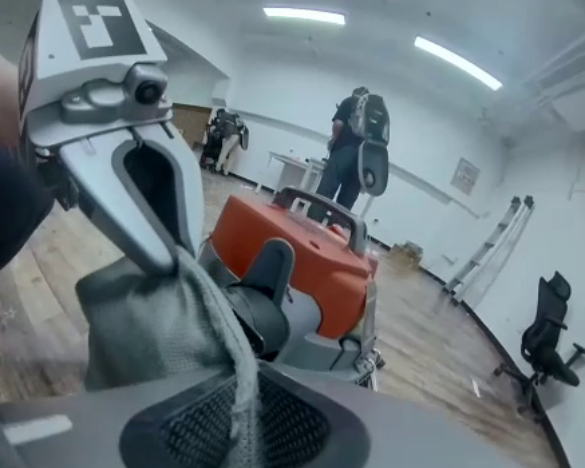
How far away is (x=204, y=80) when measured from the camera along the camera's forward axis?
13.005 feet

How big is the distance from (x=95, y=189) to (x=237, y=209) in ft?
0.46

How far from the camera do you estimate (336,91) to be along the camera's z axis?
3.58 meters

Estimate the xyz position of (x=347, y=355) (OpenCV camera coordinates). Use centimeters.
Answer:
(6.3, 12.6, 19.2)

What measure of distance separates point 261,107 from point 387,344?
4.49m

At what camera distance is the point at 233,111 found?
159.07 inches

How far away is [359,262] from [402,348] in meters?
1.10

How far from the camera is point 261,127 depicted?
3.98 m

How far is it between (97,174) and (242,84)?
511.5cm

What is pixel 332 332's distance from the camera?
0.621ft

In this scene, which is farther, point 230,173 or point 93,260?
point 230,173

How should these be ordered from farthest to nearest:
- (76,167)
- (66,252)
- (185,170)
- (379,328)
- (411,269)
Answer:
(411,269) → (379,328) → (66,252) → (185,170) → (76,167)

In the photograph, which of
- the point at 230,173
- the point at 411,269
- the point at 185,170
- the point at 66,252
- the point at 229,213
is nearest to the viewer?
the point at 185,170

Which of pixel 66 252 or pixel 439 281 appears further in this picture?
pixel 439 281

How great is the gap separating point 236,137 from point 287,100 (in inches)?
49.04

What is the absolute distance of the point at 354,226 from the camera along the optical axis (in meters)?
0.23

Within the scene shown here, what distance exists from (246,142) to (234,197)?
432.3 cm

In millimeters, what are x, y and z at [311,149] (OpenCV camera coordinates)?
(374, -1590, 3772)

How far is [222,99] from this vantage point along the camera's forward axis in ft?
13.13

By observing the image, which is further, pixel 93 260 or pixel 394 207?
pixel 394 207

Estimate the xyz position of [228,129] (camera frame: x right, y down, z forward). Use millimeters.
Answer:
(-1240, -2203, 3872)

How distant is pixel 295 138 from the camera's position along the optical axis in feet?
12.59

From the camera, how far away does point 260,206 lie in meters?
0.23
